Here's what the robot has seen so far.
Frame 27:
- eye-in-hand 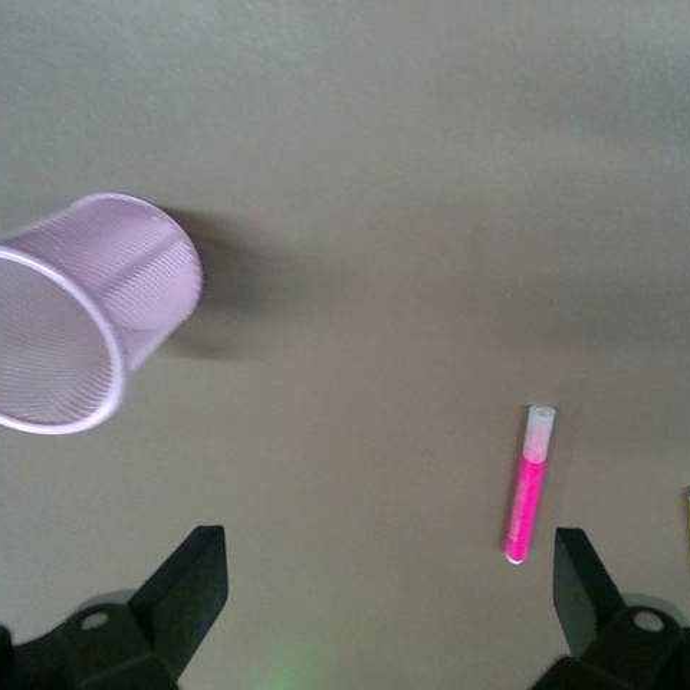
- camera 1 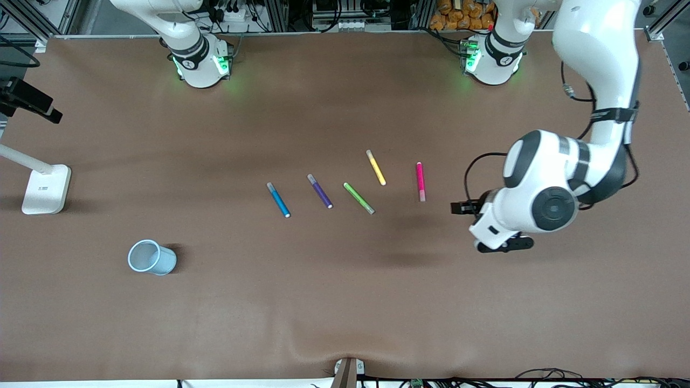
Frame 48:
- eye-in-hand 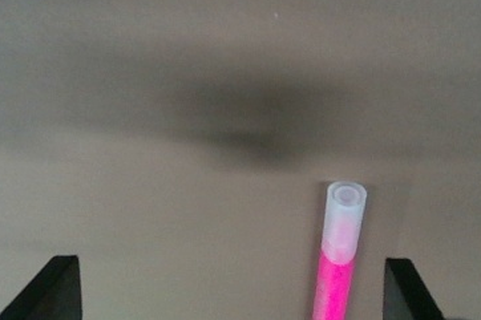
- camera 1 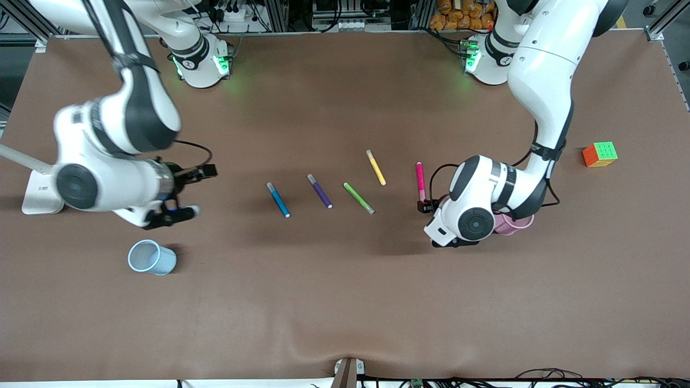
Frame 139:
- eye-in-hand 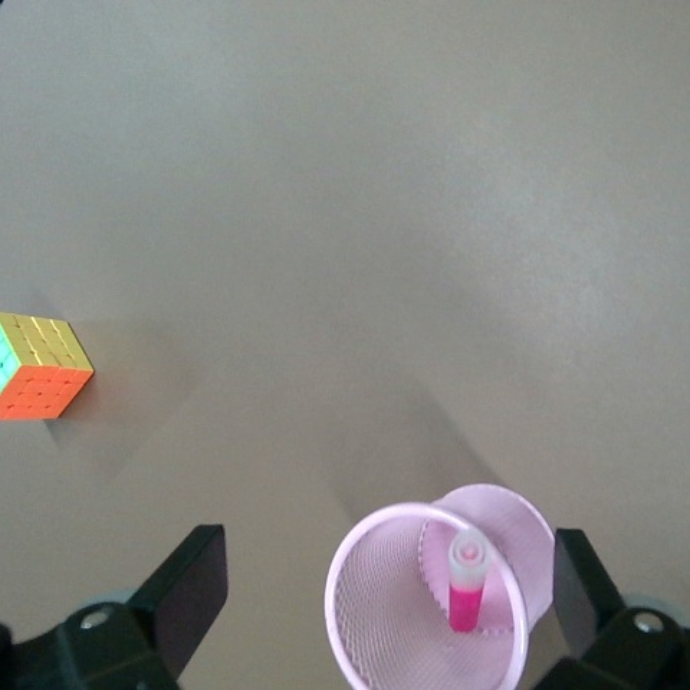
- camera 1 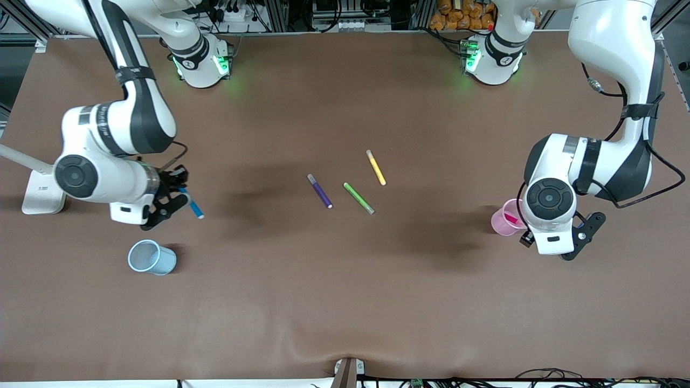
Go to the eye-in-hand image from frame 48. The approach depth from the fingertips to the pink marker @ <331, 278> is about 0.06 m.
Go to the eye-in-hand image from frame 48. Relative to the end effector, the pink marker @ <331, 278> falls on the right.
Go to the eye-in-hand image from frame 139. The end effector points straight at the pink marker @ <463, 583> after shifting 0.03 m right and 0.03 m down.
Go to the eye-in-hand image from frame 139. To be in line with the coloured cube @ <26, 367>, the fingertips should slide 0.28 m left.
